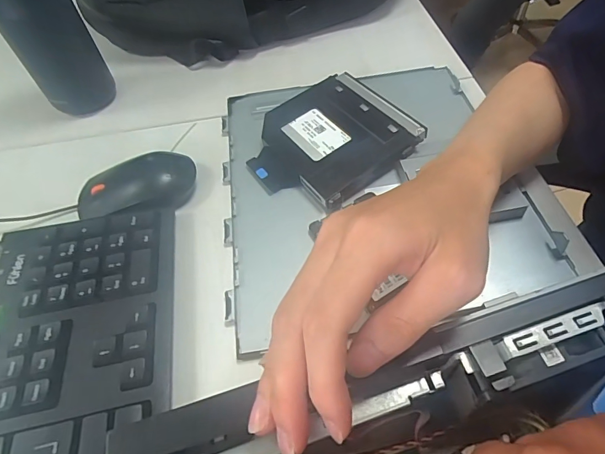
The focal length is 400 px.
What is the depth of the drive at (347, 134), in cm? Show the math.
Edge pixels: (266, 191), (388, 101)
Physical size ≈ 15.3 cm
Size in the image = sqrt((388 - 266)^2 + (191 - 101)^2) = 152 px
Distance from the camera = focal length * physical size / size in the image = 400 * 15.3 / 152 = 40.3 cm
